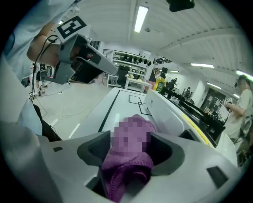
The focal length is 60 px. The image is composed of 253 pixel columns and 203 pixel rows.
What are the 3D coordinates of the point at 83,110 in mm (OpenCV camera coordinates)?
(-1096, 220, 1311)

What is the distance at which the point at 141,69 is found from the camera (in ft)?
9.998

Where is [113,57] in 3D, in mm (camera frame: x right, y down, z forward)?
(-694, -2299, 2713)

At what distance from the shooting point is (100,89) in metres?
2.709

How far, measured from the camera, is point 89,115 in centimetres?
16.6

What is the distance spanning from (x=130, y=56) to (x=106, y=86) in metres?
2.043

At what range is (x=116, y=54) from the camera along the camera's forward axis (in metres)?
2.776

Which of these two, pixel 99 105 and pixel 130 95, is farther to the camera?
pixel 130 95

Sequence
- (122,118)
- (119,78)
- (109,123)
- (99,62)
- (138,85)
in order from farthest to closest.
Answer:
(138,85)
(119,78)
(122,118)
(109,123)
(99,62)

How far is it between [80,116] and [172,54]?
205.68 inches

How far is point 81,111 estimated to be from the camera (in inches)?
50.32

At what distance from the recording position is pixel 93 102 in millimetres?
1701

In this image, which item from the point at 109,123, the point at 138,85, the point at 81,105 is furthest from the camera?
the point at 138,85

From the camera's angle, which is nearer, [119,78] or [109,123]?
[109,123]

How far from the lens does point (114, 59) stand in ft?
8.790

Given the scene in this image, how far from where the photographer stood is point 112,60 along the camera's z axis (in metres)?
2.704

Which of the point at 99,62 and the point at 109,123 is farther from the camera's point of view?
the point at 109,123

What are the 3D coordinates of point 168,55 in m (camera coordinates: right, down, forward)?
(2.654, -2.969, 2.772)

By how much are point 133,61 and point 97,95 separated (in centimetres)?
243.1

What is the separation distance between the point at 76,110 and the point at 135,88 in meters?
3.080

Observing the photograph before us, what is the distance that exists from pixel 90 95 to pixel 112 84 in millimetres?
1438

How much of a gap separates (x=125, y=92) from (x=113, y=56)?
329.3 cm

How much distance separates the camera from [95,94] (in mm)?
2135
